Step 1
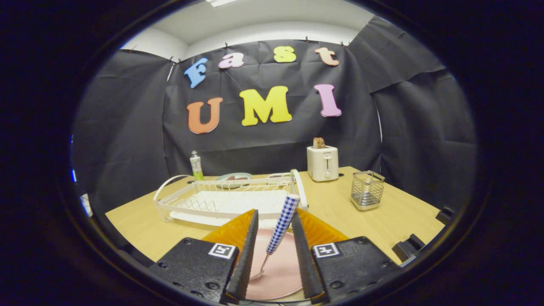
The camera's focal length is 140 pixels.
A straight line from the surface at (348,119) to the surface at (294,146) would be 46.7cm long.
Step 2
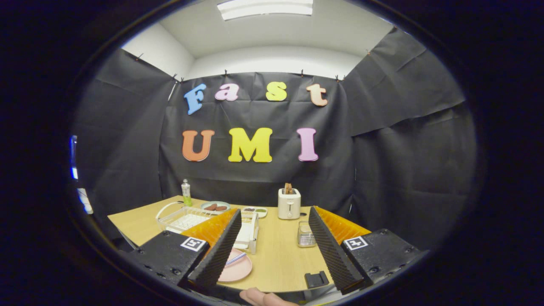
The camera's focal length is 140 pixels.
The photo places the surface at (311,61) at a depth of 122.7cm.
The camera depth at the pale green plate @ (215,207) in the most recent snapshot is 77.9cm.
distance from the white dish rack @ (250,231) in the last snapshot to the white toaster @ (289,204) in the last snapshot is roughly 34.0cm
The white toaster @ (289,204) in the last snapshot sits 68.0cm from the camera.
